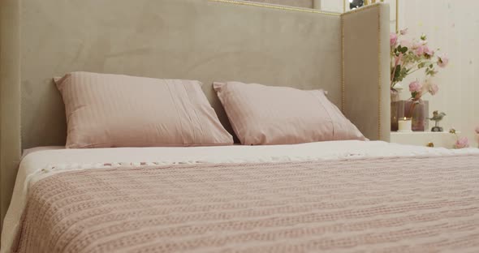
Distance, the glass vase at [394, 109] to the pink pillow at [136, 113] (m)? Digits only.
1.43

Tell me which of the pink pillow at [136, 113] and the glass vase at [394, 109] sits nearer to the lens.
pink pillow

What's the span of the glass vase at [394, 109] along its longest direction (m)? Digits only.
0.21

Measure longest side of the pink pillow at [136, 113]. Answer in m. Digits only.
0.64

